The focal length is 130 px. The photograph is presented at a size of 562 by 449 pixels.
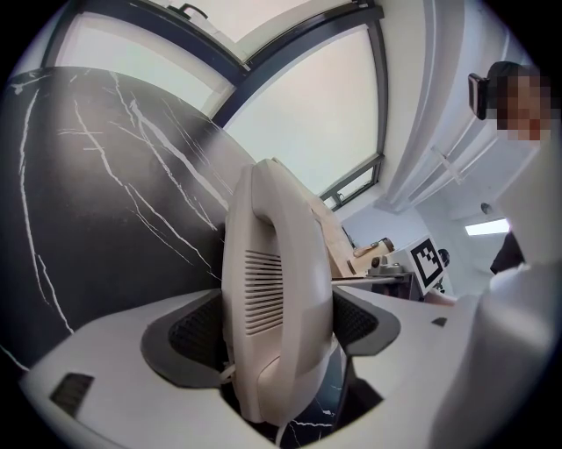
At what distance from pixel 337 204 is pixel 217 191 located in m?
2.604

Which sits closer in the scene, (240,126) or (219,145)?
(219,145)

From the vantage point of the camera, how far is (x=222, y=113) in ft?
1.601

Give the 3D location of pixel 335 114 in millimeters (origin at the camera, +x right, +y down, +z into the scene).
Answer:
(438, -843, 789)

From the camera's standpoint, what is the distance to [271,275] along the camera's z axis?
10.3 centimetres

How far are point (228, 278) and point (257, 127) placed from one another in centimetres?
90.0

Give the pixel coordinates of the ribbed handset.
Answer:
(274,298)

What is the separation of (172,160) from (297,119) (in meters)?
0.921

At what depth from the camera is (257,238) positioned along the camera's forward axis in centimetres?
10.4

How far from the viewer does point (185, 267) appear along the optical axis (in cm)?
9.0

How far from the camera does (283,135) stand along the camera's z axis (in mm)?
832

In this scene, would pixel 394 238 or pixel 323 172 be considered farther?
pixel 394 238

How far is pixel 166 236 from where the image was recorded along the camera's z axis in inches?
3.53

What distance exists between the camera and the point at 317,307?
0.252 feet

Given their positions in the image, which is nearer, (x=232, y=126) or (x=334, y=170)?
(x=232, y=126)

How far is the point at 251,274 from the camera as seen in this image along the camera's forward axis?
97mm

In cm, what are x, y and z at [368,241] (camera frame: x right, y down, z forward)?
(220.3, 40.9, 287.3)
